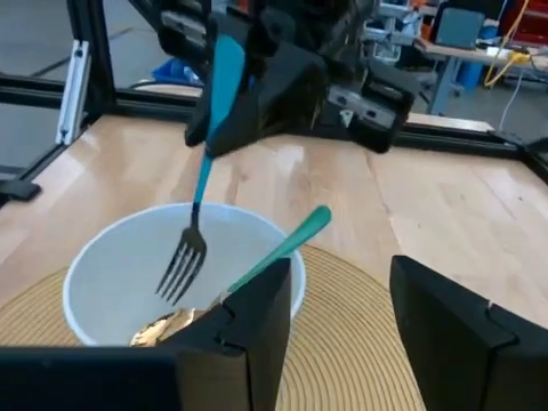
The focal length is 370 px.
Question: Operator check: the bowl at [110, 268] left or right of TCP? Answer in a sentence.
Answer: To bring the tool in line with the bowl at [110, 268], nudge it left.

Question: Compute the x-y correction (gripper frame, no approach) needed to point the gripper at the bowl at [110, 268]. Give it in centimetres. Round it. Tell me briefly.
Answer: The gripper should go 15 centimetres left and 8 centimetres down.

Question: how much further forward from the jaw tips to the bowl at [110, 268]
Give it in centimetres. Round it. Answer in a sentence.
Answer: For the fingertips to be even with the bowl at [110, 268], the arm must advance 14 centimetres.

